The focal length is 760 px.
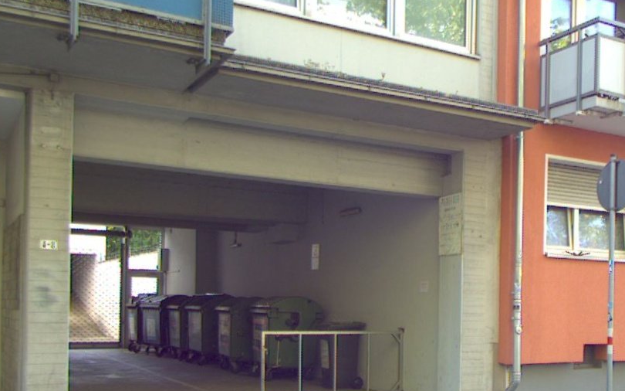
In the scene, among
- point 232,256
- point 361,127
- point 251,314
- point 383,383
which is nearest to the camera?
point 361,127

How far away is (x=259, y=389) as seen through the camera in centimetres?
1070

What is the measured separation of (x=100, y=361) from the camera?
603 inches

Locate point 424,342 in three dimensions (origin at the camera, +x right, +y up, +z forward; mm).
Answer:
(1619, -2024, 10709)

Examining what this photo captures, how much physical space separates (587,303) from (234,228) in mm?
9596

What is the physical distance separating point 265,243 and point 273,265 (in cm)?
63

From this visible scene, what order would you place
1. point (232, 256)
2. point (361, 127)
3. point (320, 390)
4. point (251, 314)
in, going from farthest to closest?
1. point (232, 256)
2. point (251, 314)
3. point (320, 390)
4. point (361, 127)

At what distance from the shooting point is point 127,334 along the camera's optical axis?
21.6 m

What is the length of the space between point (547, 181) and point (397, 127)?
2.68m

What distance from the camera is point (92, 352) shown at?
688 inches

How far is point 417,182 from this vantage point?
1040 centimetres

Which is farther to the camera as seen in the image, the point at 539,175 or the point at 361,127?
the point at 539,175

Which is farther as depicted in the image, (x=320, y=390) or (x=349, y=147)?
(x=320, y=390)

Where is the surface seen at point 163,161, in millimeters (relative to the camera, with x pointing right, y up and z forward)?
(-1679, 345, 8962)

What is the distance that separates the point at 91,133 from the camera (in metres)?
8.62

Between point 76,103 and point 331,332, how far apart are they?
4686 millimetres

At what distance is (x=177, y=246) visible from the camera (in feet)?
67.5

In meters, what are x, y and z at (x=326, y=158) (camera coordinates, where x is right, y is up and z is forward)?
(0.20, 0.45, 9.83)

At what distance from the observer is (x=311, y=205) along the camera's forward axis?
1447 centimetres

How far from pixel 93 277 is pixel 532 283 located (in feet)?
78.2

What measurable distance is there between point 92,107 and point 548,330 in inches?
254

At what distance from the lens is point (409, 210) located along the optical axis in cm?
1136

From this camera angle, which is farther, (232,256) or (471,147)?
(232,256)
